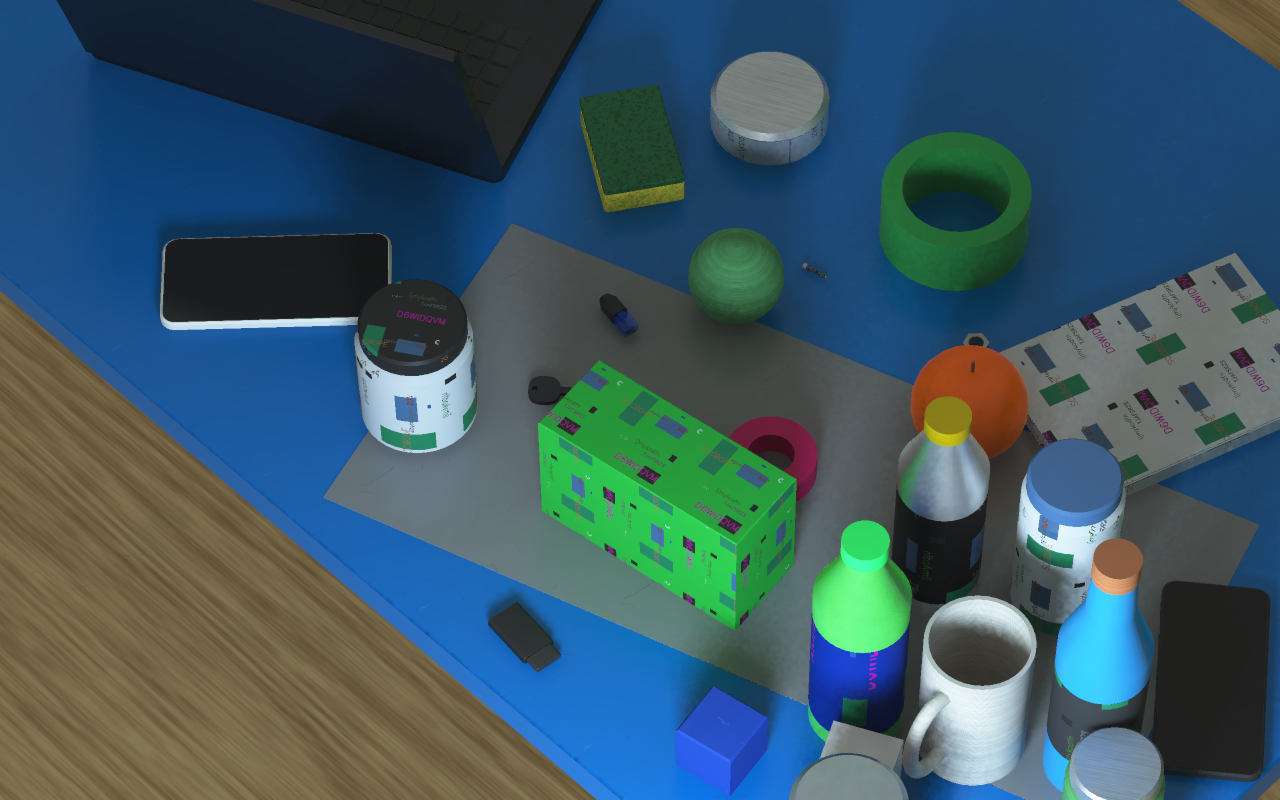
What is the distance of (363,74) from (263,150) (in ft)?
0.521

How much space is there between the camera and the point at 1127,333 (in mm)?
2957

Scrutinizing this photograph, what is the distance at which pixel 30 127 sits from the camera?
3.095 metres

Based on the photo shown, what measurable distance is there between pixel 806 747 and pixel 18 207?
0.714 m

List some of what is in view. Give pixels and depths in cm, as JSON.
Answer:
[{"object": "key", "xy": [546, 390], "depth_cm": 294.5}, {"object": "mug", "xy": [972, 692], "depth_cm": 266.9}]

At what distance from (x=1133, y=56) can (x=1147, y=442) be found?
1.179ft

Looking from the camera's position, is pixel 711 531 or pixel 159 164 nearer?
pixel 711 531

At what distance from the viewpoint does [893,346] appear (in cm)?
297.0

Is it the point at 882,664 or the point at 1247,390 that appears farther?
the point at 1247,390

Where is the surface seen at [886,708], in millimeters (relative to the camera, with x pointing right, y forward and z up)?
(158, 2742, -198)

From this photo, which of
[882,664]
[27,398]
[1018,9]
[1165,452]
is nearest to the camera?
[882,664]

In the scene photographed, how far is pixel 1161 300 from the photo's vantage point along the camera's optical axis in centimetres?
297.4

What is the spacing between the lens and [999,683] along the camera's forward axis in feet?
8.755

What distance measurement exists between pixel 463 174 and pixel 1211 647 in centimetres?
64.8

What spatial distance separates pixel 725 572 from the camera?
278.3cm

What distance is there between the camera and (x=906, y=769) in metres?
2.705

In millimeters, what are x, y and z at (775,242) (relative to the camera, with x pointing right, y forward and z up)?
(96, 3026, 111)

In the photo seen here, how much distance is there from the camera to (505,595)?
9.346 feet
